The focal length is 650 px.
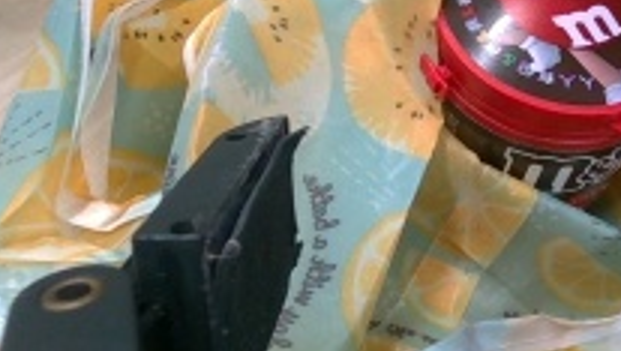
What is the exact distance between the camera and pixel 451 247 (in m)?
0.167

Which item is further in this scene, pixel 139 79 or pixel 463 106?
pixel 139 79

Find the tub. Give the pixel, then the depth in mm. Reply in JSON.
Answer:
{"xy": [562, 49], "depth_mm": 135}

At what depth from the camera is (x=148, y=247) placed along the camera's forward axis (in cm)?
7.4

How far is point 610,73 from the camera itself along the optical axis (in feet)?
0.434

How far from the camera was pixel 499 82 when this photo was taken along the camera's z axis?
0.135 metres

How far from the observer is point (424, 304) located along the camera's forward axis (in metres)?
0.167

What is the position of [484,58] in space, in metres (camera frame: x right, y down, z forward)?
(0.038, -0.026, 0.138)

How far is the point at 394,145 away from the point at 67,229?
0.288ft

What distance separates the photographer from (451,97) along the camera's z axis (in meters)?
0.148

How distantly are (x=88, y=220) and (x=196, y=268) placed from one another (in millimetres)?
118

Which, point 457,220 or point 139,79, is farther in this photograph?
point 139,79

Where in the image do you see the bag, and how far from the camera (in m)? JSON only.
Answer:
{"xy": [241, 55], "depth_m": 0.149}

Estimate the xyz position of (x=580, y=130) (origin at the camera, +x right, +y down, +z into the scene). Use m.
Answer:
(0.058, -0.009, 0.134)

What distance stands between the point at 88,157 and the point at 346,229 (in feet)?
0.257

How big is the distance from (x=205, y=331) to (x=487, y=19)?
99 millimetres

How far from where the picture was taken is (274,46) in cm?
15.1

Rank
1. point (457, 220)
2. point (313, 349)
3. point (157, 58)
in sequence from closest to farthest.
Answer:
point (313, 349) → point (457, 220) → point (157, 58)

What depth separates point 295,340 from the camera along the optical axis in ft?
0.448
